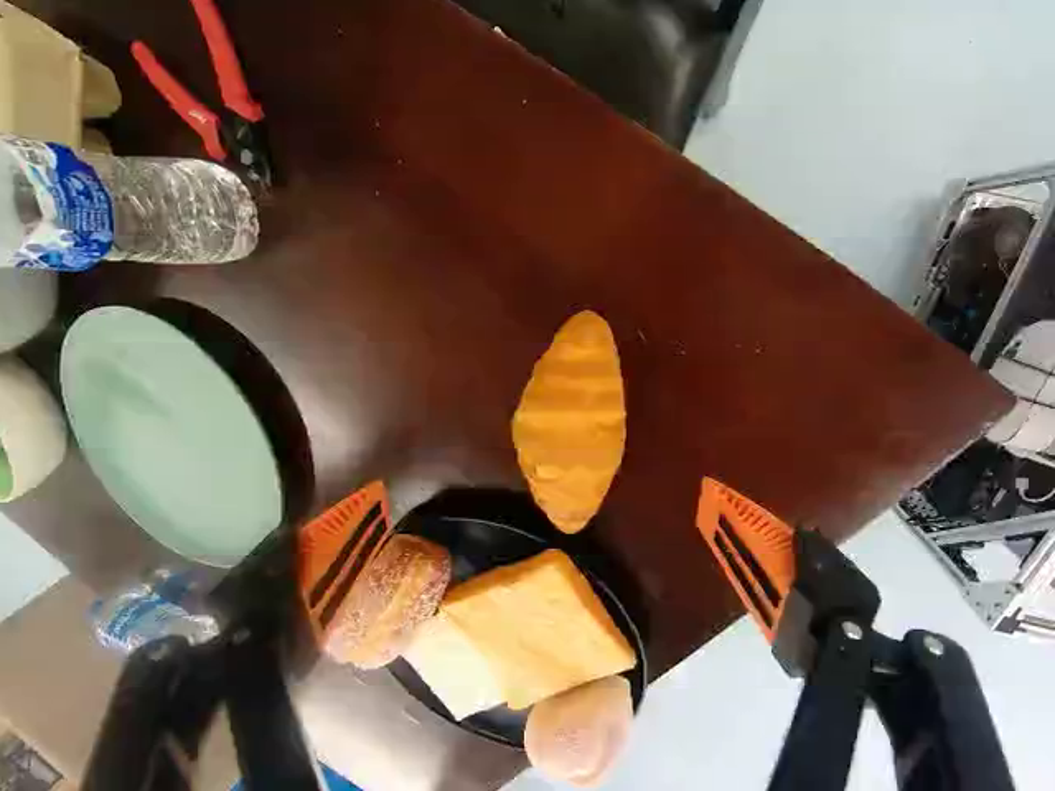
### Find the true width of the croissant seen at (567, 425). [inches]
2.6 in.

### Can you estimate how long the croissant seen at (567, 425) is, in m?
0.132 m.

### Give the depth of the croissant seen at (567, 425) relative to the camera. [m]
0.217 m.

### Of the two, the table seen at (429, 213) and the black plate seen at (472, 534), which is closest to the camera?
The table.

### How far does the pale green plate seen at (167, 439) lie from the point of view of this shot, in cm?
36.3 cm.

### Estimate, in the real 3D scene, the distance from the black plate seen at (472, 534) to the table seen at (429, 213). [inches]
8.9 in.

